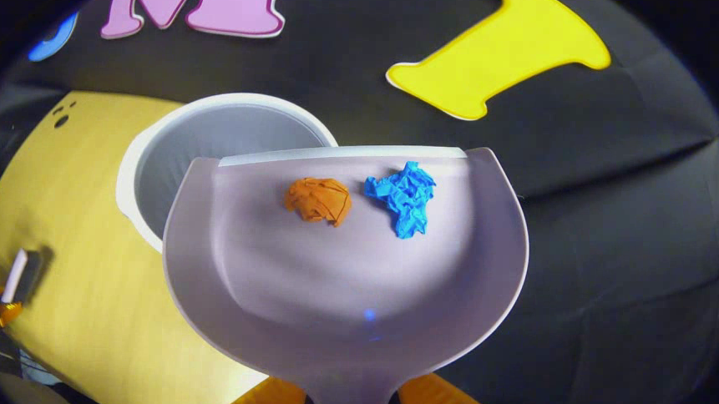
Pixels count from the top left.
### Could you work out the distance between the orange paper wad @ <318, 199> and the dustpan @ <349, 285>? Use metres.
Roughly 0.062 metres.

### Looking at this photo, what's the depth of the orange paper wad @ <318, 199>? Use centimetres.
Estimated at 15.8 centimetres.

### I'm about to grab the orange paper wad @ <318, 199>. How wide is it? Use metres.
I'd say 0.042 metres.

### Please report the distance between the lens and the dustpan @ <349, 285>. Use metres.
Estimated at 0.161 metres.

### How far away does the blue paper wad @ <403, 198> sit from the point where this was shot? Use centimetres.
The depth is 15.7 centimetres.

